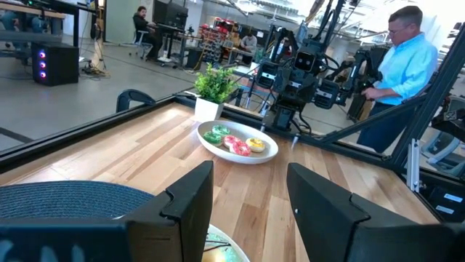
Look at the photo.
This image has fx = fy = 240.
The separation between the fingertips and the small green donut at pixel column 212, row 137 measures 17 inches.
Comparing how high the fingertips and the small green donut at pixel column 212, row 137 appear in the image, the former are lower.
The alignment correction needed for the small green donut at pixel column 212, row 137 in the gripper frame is 2 inches left and 6 inches down.
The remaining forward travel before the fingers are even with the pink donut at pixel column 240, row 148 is 15 inches.
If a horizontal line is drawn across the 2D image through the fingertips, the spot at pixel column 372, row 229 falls below it.
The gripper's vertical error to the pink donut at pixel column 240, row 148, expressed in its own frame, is 6 inches down.
